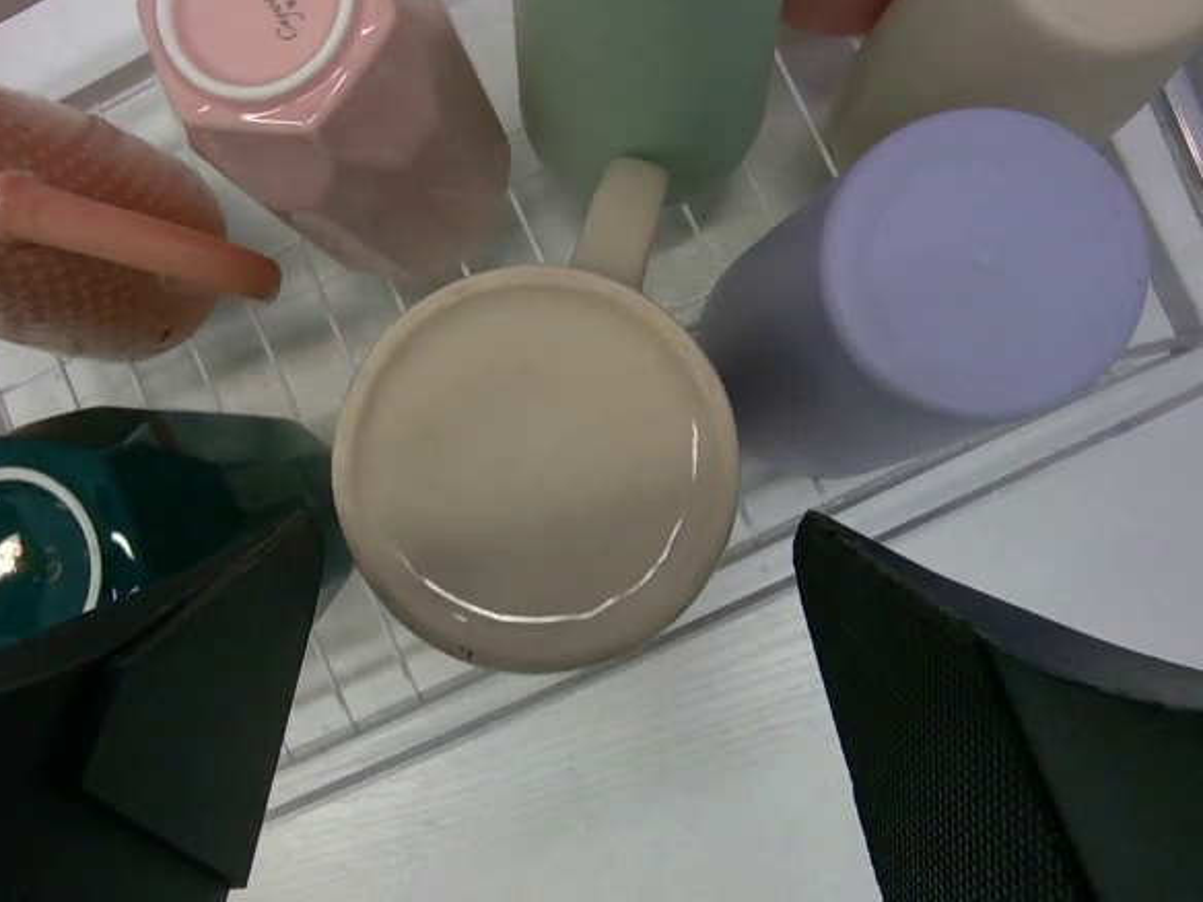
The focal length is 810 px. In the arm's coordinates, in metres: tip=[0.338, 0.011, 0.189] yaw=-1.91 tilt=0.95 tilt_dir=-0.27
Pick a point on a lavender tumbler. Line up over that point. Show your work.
Lavender tumbler: at (958, 289)
Spot straight below the gripper: (552, 517)
Gap right in the picture ≈ 0.076 m
Gap up in the picture ≈ 0.042 m
Picture right, in the arm's axes = (cos(yaw), sin(yaw)) = (cos(-1.91), sin(-1.91)) = (-0.333, -0.943)
Picture up, in the arm's axes = (-sin(yaw), cos(yaw)) = (0.943, -0.333)
Move = gap right · picture right + gap up · picture up = 0.076 · (-0.333, -0.943) + 0.042 · (0.943, -0.333) = (0.014, -0.086) m
Goal = tip + move = (0.338, 0.011) + (0.014, -0.086) = (0.352, -0.075) m
Length of the move = √(0.014² + (-0.086)²) = 0.087 m
Lined up before moving (within 0.02 m)? 0.087 ≥ 0.02, so no
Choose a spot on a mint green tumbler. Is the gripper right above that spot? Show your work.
Mint green tumbler: at (647, 11)
Spot straight below the gripper: (552, 517)
Gap right in the picture ≈ 0.019 m
Gap up in the picture ≈ 0.108 m
Picture right, in the arm's axes = (cos(yaw), sin(yaw)) = (cos(-1.91), sin(-1.91)) = (-0.333, -0.943)
Picture up, in the arm's axes = (-sin(yaw), cos(yaw)) = (0.943, -0.333)
Move = gap right · picture right + gap up · picture up = 0.019 · (-0.333, -0.943) + 0.108 · (0.943, -0.333) = (0.096, -0.054) m
Goal = tip + move = (0.338, 0.011) + (0.096, -0.054) = (0.434, -0.043) m
Length of the move = √(0.096² + (-0.054)²) = 0.110 m
Lined up (within 0.02 m)? 0.110 ≥ 0.02, so no
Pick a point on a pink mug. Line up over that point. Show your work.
Pink mug: at (42, 227)
Spot straight below the gripper: (552, 517)
Gap right in the picture ≈ -0.138 m
Gap up in the picture ≈ 0.073 m
Picture right, in the arm's axes = (cos(yaw), sin(yaw)) = (cos(-1.91), sin(-1.91)) = (-0.333, -0.943)
Picture up, in the arm's axes = (-sin(yaw), cos(yaw)) = (0.943, -0.333)
Move = gap right · picture right + gap up · picture up = -0.138 · (-0.333, -0.943) + 0.073 · (0.943, -0.333) = (0.115, 0.106) m
Goal = tip + move = (0.338, 0.011) + (0.115, 0.106) = (0.453, 0.117) m
Length of the move = √(0.115² + 0.106²) = 0.156 m
Lined up before moving (within 0.02 m)? 0.156 ≥ 0.02, so no
